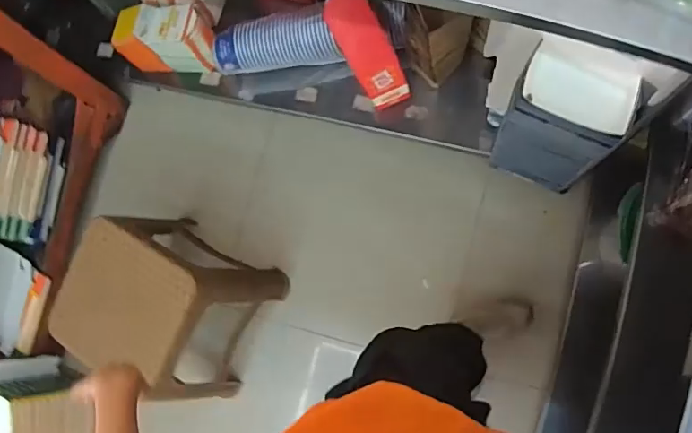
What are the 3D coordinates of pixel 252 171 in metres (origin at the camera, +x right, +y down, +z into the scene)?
(-0.265, -0.124, 1.541)

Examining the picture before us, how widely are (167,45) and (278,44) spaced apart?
11.60 inches

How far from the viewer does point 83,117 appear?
1427mm

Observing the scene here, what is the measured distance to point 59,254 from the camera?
4.625 feet

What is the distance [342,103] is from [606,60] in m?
0.739

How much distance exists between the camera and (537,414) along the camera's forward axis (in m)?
1.205

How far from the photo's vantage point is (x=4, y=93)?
1.226 m

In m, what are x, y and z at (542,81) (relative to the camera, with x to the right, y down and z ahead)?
(0.317, -0.220, 0.838)

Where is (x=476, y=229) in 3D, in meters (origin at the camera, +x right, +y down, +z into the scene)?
(0.335, 0.036, 1.393)

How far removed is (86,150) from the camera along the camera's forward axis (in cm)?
144.6

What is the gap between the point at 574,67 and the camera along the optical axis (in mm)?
809

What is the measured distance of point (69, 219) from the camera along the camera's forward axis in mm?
1438

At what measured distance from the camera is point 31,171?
1280 millimetres

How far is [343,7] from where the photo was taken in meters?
1.128
